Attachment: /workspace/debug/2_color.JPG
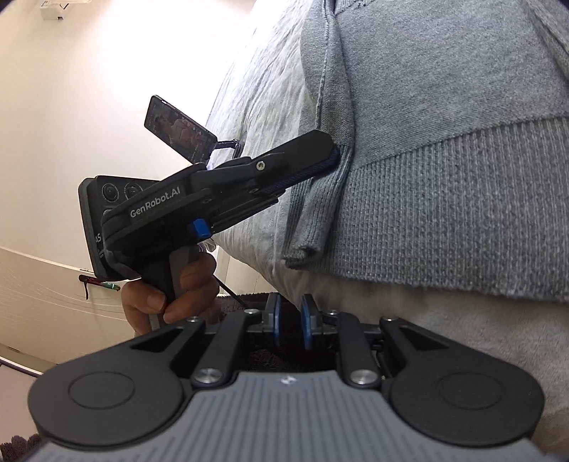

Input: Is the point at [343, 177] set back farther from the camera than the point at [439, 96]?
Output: Yes
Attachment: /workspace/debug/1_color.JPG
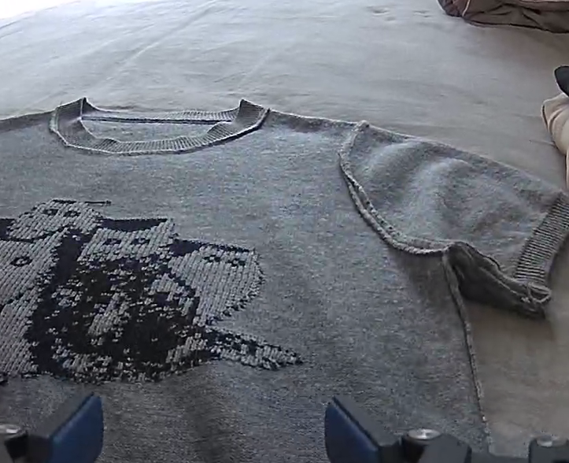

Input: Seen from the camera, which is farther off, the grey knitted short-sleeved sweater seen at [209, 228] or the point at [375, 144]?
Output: Checking the grey knitted short-sleeved sweater seen at [209, 228] against the point at [375, 144], the farther from the camera turns out to be the point at [375, 144].
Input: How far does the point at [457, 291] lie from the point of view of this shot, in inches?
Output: The z-distance from the camera to the point at [457, 291] is 10.1 inches.
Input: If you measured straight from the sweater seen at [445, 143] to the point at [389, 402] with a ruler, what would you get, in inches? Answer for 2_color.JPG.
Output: The distance from the sweater seen at [445, 143] to the point at [389, 402] is 4.1 inches.
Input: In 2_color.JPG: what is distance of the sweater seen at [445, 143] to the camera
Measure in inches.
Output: Relative to the camera, the sweater seen at [445, 143] sits at a depth of 3.8 inches.
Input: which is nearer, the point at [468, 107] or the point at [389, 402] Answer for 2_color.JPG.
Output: Comparing the point at [468, 107] with the point at [389, 402], the nearer to the camera is the point at [389, 402].
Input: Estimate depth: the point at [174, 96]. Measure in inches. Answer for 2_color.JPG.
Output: The camera is separated from the point at [174, 96] by 58.0 inches.
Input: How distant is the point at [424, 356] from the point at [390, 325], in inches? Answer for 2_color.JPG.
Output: The real-world distance between the point at [390, 325] and the point at [424, 356] is approximately 0.9 inches.
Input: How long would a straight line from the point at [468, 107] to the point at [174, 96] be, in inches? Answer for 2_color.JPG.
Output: The real-world distance between the point at [468, 107] and the point at [174, 96] is approximately 72.5 inches.
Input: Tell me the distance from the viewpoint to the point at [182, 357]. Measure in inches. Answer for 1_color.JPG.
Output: In camera coordinates, the point at [182, 357] has a depth of 8.9 inches.
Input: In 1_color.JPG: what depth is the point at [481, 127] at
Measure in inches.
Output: The distance between the camera and the point at [481, 127] comes out to 18.3 inches.
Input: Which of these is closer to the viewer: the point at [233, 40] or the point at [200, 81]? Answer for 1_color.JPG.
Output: Between the point at [233, 40] and the point at [200, 81], the lens is nearest to the point at [200, 81].
